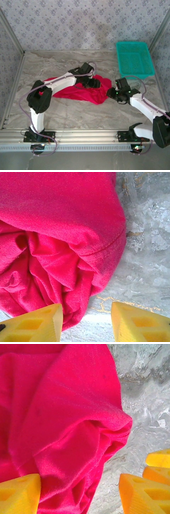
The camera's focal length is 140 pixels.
Input: From the tips of the fingers, how far forward along the approach axis is the t-shirt at [51, 425] in cm?
Output: 3.3 cm
Input: Across and up/down, how far is the t-shirt at [51, 425] from where the TCP is pointing in cm?
Output: left 2.3 cm and up 2.6 cm
